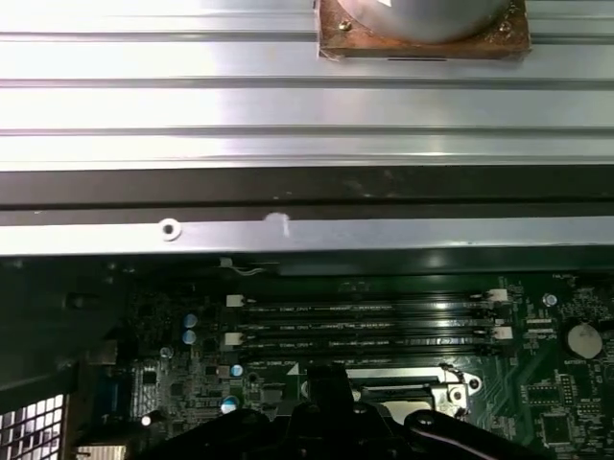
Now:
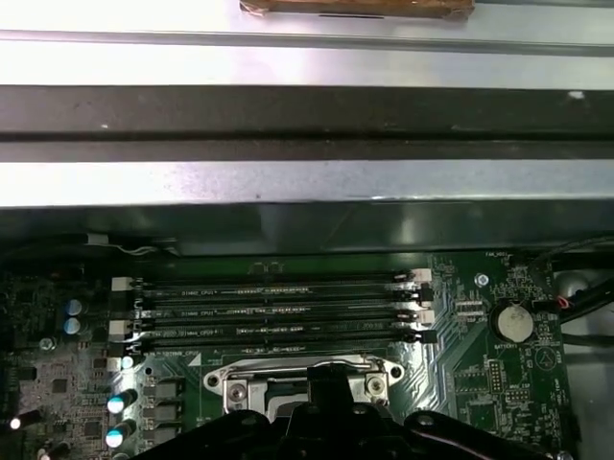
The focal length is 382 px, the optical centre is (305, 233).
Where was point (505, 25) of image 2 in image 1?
[559, 64]
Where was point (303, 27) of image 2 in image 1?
[373, 70]
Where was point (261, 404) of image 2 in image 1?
hidden
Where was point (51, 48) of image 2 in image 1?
[157, 93]
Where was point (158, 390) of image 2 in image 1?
[262, 395]
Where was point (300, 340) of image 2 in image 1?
[387, 353]
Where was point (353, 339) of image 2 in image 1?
[435, 352]
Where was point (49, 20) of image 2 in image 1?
[155, 70]
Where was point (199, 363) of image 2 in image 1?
[296, 372]
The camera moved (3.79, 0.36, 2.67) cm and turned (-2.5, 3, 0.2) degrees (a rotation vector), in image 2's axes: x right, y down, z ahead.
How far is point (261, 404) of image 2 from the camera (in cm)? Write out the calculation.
Match in image 1: hidden, so can't triangulate
Depth ≈ 18.4 cm
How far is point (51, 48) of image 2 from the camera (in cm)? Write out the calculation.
Match in image 1: (157, 93)
Lens distortion: small
With the camera's turn undone = (157, 93) rotated by (2.5, -3, -0.2) degrees = (130, 71)
Parallax in x = 130 - 51 = 79 px
Pixels from centre = 130 - 305 = -175 px
Depth = (focal length × move right - pixels from centre × move ahead) / parallax = (382 × 3.79 - (-175) × 2.67) / 79 = (1447.78 - (-467.25)) / 79 = 1915.03 / 79 = 24.2 cm
